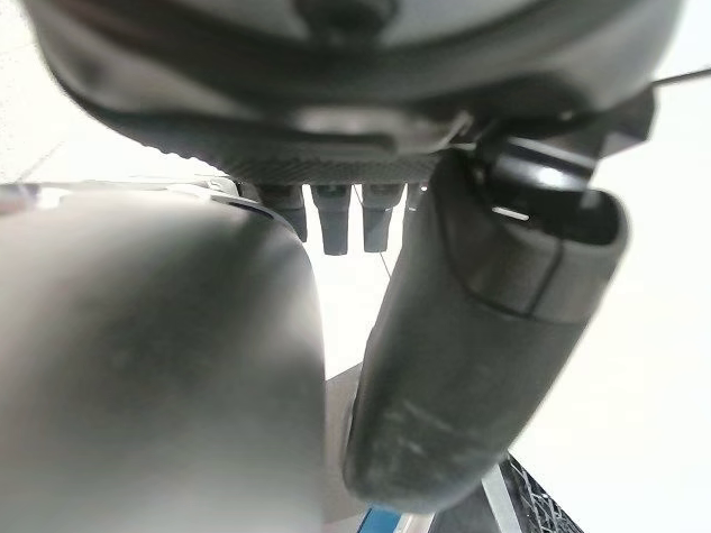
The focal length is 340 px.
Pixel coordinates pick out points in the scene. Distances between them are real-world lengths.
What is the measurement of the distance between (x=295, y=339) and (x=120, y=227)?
43mm

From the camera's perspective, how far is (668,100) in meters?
0.10

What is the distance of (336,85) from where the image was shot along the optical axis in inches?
1.76

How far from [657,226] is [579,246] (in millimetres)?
106

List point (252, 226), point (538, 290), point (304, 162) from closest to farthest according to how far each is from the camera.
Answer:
point (538, 290) < point (304, 162) < point (252, 226)

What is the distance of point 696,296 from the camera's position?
108 mm

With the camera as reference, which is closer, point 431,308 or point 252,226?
point 431,308

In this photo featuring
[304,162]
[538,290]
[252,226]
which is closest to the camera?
[538,290]

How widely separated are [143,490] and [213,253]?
0.195ft

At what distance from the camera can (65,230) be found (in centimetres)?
11.1

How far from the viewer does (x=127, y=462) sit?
0.272 feet

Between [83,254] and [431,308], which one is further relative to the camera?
[83,254]

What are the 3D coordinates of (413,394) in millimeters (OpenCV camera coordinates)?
(10, 23, 60)

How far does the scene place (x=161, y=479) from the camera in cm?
8.3

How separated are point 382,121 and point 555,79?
0.02 metres

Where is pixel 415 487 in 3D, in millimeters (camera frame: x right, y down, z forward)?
(14, 52, 77)

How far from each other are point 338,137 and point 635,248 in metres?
0.13

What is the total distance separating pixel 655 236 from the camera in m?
0.11

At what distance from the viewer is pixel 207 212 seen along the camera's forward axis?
0.08 metres

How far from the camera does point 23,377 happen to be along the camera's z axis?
0.08 meters

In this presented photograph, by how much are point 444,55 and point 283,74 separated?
0.02m

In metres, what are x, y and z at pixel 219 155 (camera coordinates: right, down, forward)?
(-0.024, -0.019, 0.062)

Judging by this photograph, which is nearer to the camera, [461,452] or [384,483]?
[461,452]
